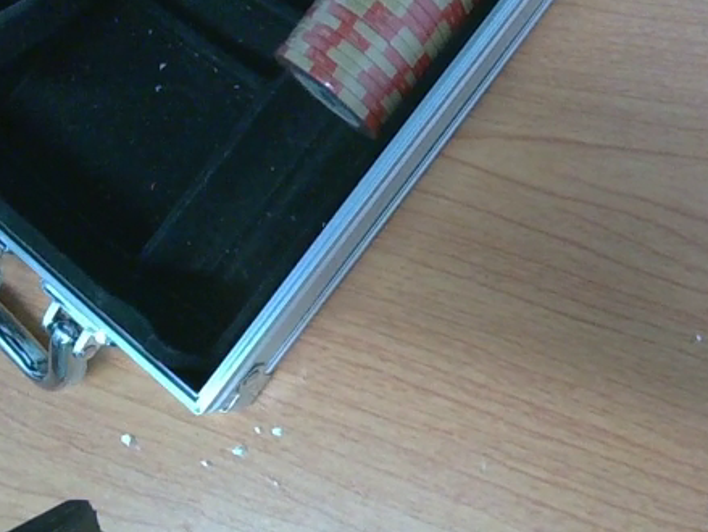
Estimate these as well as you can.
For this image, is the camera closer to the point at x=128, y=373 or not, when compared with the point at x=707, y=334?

no

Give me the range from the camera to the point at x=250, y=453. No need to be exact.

21cm

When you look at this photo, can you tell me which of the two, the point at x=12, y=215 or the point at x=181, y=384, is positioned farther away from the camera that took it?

the point at x=12, y=215

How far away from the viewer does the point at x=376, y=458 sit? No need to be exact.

20cm

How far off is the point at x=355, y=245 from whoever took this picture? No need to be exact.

20cm

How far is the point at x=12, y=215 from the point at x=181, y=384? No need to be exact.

9cm

